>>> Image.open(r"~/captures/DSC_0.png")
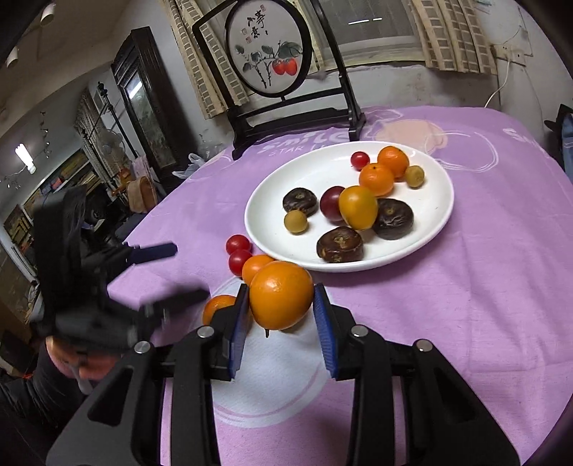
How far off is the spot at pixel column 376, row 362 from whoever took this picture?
The camera is separated from the spot at pixel column 376, row 362 by 0.061 m.

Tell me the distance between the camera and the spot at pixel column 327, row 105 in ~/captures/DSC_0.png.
Looking through the camera, the spot at pixel column 327, row 105 in ~/captures/DSC_0.png is about 0.964 m away.

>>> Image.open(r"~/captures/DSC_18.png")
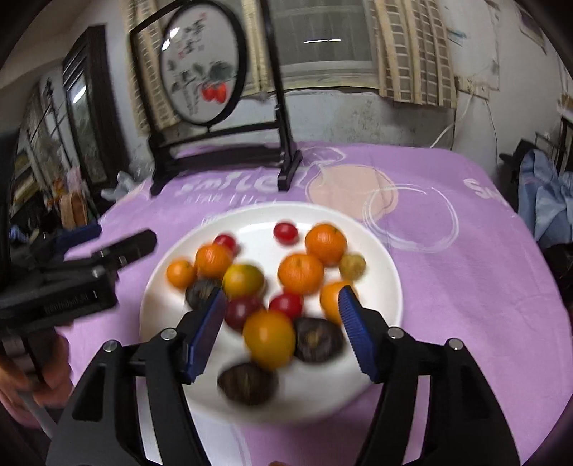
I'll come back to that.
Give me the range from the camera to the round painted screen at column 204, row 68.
The camera's distance to the round painted screen at column 204, row 68 comes out to 0.308 m.

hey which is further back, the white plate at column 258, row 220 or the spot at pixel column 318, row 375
In this photo, of the white plate at column 258, row 220 and the spot at pixel column 318, row 375, the more distant one is the white plate at column 258, row 220.

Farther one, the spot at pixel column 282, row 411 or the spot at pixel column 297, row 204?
Between the spot at pixel column 297, row 204 and the spot at pixel column 282, row 411, the one that lies farther from the camera is the spot at pixel column 297, row 204.

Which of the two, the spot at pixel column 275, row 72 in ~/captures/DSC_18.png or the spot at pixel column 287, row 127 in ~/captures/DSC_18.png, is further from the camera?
Of the spot at pixel column 275, row 72 in ~/captures/DSC_18.png and the spot at pixel column 287, row 127 in ~/captures/DSC_18.png, the more distant from the viewpoint is the spot at pixel column 287, row 127 in ~/captures/DSC_18.png.

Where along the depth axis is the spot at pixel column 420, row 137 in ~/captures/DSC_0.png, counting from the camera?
The scene depth at the spot at pixel column 420, row 137 in ~/captures/DSC_0.png is 0.312 m.

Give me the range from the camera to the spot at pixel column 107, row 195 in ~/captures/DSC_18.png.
The spot at pixel column 107, row 195 in ~/captures/DSC_18.png has a depth from the camera of 0.957 m.

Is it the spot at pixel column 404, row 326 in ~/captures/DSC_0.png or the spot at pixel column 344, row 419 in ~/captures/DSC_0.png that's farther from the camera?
Given the spot at pixel column 404, row 326 in ~/captures/DSC_0.png and the spot at pixel column 344, row 419 in ~/captures/DSC_0.png, the farther one from the lens is the spot at pixel column 404, row 326 in ~/captures/DSC_0.png.

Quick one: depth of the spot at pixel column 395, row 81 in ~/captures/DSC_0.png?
The range from the camera to the spot at pixel column 395, row 81 in ~/captures/DSC_0.png is 0.729 m.

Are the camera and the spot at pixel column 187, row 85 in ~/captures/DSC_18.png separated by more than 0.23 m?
yep

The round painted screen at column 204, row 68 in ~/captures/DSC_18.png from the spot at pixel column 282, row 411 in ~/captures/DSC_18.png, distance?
The actual distance between the round painted screen at column 204, row 68 in ~/captures/DSC_18.png and the spot at pixel column 282, row 411 in ~/captures/DSC_18.png is close to 0.496 m.

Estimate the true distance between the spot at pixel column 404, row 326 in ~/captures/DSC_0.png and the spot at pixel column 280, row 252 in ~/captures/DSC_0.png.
Straight-line distance, the spot at pixel column 404, row 326 in ~/captures/DSC_0.png to the spot at pixel column 280, row 252 in ~/captures/DSC_0.png: 0.136 m.

